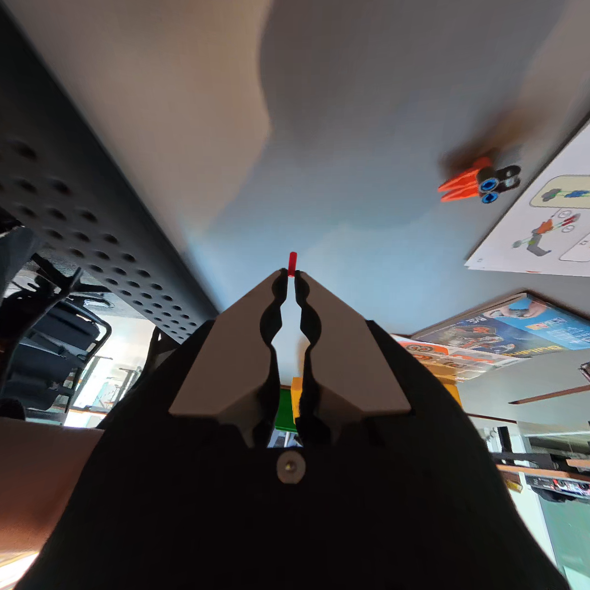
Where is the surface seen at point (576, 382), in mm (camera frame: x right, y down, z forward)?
(373, 116, 328)

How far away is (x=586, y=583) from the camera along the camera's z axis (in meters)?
3.52

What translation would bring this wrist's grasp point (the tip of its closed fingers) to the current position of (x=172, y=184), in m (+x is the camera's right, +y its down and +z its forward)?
(-0.076, -0.057, 0.003)

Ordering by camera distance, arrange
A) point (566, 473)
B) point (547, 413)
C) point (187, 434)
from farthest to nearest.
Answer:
point (566, 473)
point (547, 413)
point (187, 434)

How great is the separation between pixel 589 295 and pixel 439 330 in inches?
4.27

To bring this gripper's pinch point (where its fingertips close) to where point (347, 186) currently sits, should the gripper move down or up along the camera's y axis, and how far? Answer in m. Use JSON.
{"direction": "up", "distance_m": 0.048}

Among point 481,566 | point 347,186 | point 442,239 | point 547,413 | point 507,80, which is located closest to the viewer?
point 481,566

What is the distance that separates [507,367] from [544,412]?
304 mm

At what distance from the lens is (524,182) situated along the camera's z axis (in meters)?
0.12

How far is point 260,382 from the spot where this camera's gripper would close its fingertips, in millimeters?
91

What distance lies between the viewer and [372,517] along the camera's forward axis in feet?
0.14

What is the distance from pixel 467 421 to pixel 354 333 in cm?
3.9

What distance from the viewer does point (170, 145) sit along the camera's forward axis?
13.4cm

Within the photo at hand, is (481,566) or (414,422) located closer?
(481,566)

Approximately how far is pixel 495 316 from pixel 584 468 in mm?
2405

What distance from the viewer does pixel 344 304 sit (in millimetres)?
105

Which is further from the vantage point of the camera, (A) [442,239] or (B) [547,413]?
(B) [547,413]

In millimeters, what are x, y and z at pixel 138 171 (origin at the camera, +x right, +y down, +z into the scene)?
(-96, -76, 152)

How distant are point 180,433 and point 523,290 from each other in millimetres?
247

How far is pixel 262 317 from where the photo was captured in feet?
0.32

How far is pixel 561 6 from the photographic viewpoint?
0.08 meters

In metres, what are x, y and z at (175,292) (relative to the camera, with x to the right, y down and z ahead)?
(-0.119, -0.003, 0.245)

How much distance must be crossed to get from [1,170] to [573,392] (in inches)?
25.70

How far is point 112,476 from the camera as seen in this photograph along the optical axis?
52mm

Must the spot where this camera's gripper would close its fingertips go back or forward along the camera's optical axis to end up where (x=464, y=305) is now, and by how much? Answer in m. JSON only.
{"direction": "forward", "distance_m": 0.068}

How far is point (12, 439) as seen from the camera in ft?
0.80
